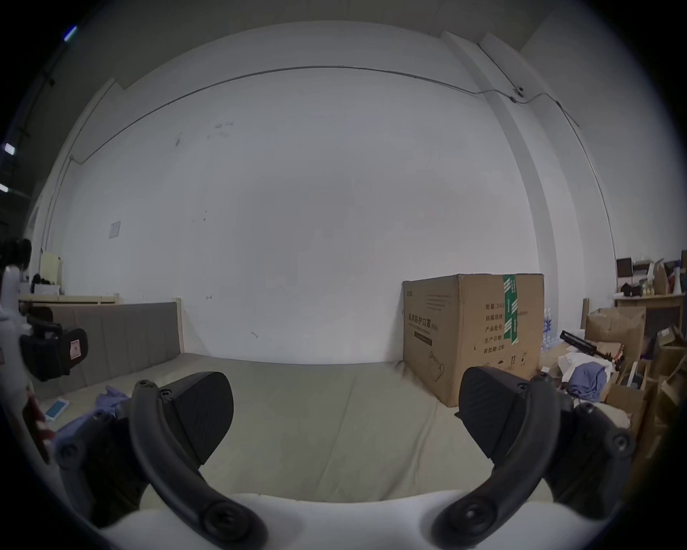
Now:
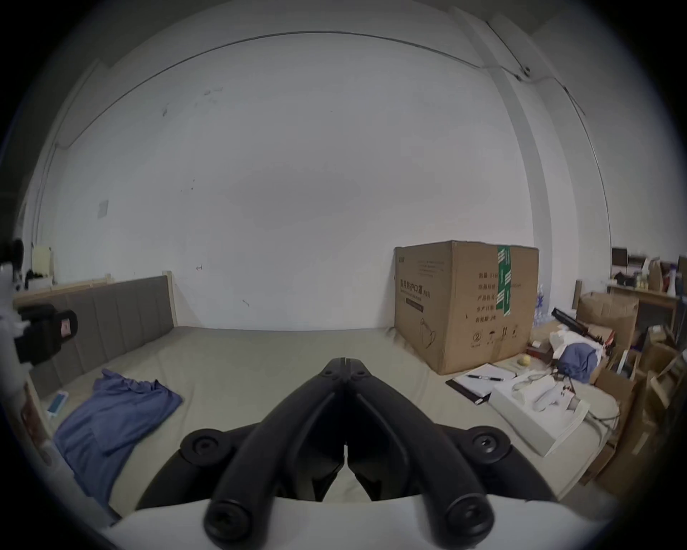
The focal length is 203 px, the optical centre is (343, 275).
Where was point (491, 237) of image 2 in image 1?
[497, 266]
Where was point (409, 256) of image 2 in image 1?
[417, 290]
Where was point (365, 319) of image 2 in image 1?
[373, 353]
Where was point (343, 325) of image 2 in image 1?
[351, 359]
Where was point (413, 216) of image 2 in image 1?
[420, 250]
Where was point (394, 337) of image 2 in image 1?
[402, 371]
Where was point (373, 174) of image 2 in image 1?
[380, 210]
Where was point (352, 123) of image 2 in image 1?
[359, 159]
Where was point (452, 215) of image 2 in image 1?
[458, 247]
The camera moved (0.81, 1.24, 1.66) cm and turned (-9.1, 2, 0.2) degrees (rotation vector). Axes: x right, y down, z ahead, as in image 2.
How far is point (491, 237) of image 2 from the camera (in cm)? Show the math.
In image 1: (497, 266)
Lens distortion: too large to triangulate
Estimated depth ≈ 129.4 cm
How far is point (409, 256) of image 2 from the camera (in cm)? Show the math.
In image 1: (417, 290)
Lens distortion: small
Without the rotation = (417, 290) rotated by (9.1, -2, -0.2) degrees = (409, 257)
Parallax in y = 257 - 256 = 1 px, too small to triangulate
Estimated depth ≈ 100.4 cm
